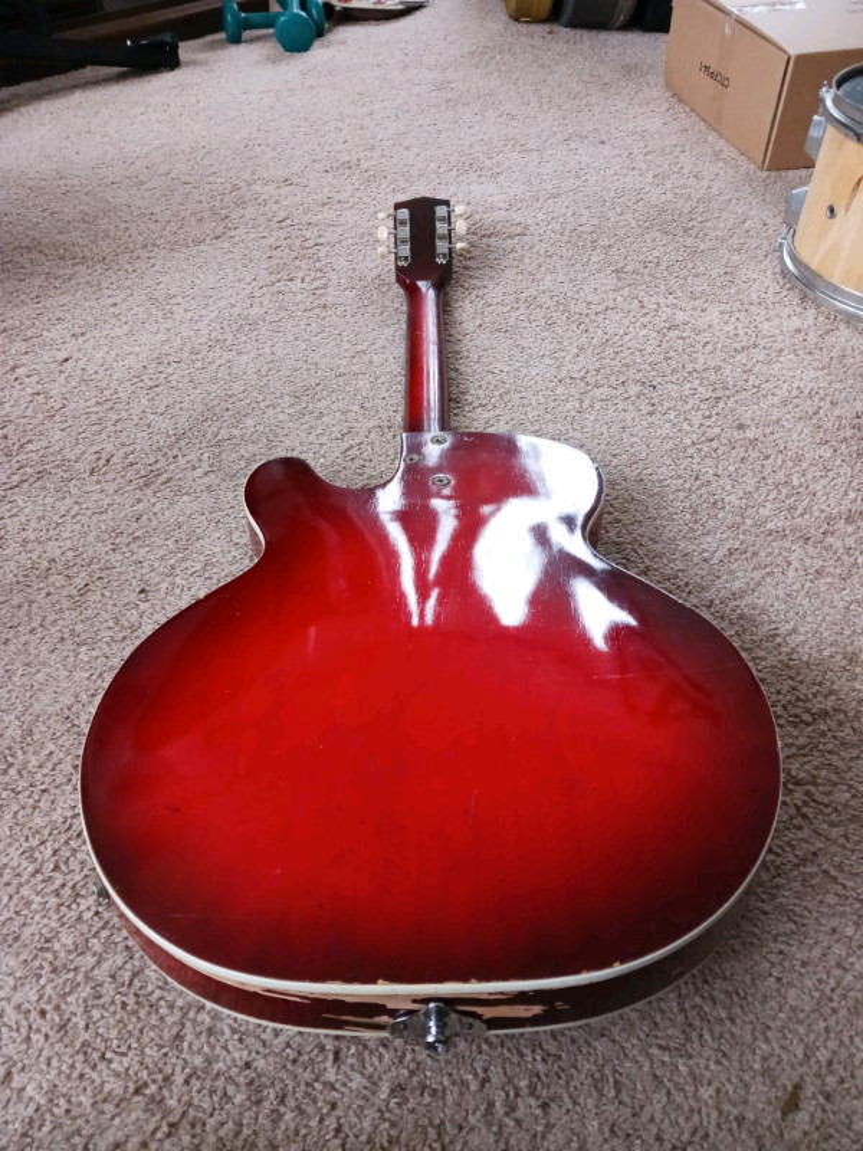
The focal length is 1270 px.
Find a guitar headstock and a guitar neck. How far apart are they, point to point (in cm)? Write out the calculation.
Guitar headstock: at (423, 239), depth ≈ 156.7 cm
Guitar neck: at (425, 302), depth ≈ 149.3 cm
Gap in the image plane ≈ 9.4 cm
Depth gap = 156.7 - 149.3 = 7.4 cm
Distance = √(gap in the image plane² + depth gap²) = √(9.4² + 7.4²) = 12.0 cm
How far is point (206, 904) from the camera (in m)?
0.881
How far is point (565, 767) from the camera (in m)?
0.930
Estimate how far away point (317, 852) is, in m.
0.896
